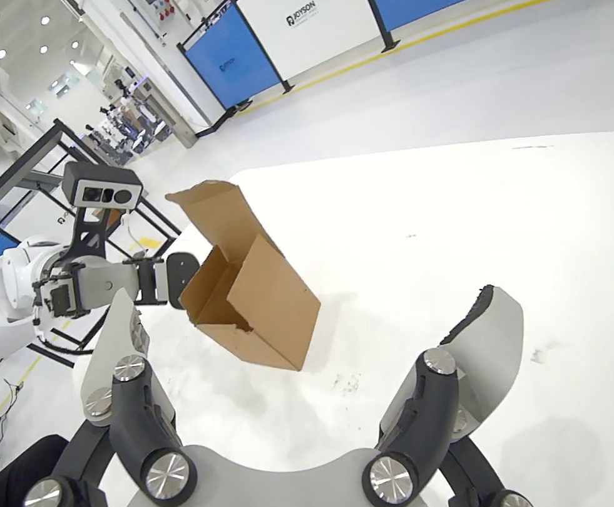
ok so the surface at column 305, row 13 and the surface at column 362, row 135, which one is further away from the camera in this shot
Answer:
The surface at column 305, row 13.
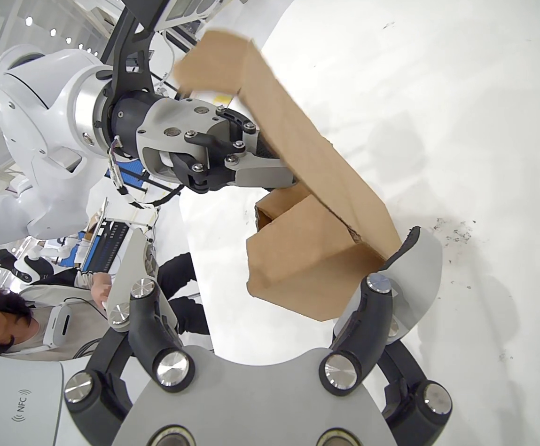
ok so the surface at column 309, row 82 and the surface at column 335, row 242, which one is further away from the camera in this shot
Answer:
The surface at column 309, row 82.
